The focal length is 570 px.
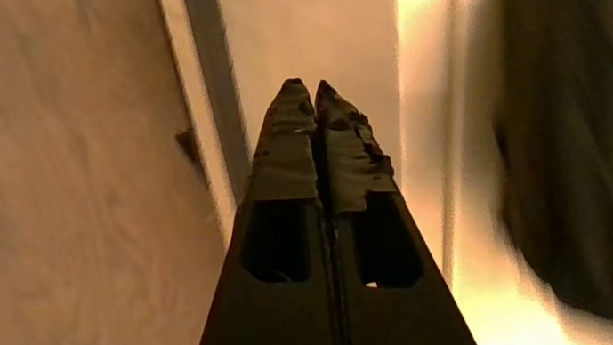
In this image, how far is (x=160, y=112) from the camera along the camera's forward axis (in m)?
0.593

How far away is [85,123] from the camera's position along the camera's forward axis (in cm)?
55.9

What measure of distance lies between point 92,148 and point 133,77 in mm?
85

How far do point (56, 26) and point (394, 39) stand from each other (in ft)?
1.434

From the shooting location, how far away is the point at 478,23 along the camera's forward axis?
0.156 m

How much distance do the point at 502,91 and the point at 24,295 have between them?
60.3 centimetres

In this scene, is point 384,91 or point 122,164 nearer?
point 384,91

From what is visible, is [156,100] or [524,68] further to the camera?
[156,100]

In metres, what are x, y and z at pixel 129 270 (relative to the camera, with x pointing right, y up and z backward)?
(-0.209, -0.116, -0.674)

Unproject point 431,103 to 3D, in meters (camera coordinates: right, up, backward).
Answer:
(0.035, 0.020, -0.168)

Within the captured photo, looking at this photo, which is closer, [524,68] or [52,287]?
[524,68]

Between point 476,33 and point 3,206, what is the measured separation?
53.9 cm

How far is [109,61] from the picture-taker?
54.0 centimetres

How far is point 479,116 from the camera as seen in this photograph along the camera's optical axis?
0.173 m

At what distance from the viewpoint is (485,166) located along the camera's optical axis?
186 mm

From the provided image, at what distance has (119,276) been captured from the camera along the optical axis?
67.1cm

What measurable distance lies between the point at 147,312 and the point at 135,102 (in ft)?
0.942

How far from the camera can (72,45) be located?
515 millimetres

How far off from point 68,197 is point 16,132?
9.2 cm

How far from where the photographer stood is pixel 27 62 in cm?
50.3

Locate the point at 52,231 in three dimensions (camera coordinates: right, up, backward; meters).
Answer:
(-0.272, -0.064, -0.600)
